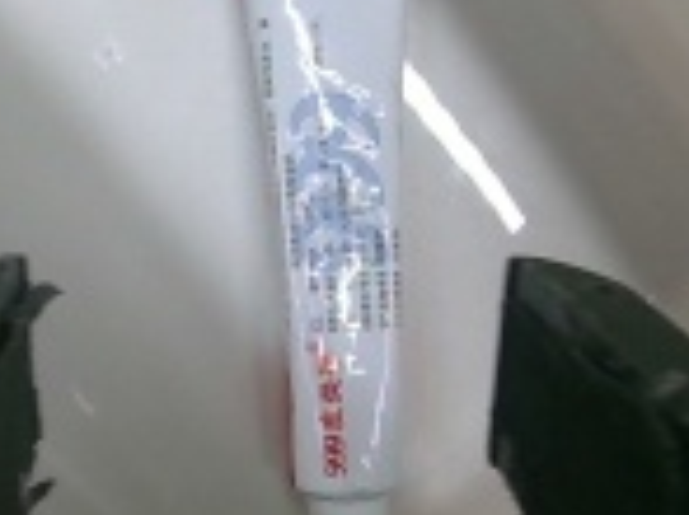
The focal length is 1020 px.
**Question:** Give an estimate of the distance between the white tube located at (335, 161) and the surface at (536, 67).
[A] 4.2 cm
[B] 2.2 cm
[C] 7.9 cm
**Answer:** A

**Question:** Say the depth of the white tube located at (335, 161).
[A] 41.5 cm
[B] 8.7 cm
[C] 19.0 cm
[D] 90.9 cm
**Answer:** C

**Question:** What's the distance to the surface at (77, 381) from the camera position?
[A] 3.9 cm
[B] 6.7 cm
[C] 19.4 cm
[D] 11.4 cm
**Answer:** C

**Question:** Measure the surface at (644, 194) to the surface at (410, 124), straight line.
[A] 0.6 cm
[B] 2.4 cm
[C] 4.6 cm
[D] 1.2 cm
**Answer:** C

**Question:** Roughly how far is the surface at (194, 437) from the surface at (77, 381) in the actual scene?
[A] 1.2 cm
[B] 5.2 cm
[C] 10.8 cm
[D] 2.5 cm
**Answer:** D

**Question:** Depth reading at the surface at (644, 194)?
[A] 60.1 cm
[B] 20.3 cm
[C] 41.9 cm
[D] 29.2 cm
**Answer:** B

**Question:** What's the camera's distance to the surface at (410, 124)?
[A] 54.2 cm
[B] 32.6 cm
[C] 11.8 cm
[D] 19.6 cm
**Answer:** D

